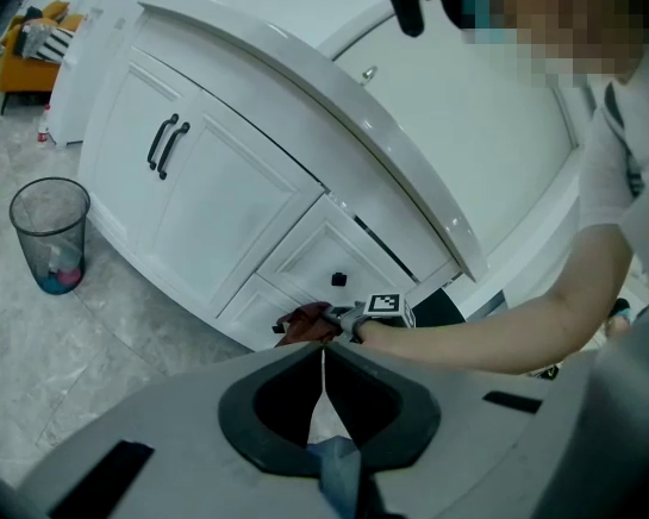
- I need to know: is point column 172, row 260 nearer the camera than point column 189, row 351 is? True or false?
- True.
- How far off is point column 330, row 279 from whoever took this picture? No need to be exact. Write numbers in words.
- Three hundred eighty-two millimetres.
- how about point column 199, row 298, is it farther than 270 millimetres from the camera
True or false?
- True.
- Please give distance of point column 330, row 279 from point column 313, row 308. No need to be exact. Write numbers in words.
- Eighty-one millimetres.
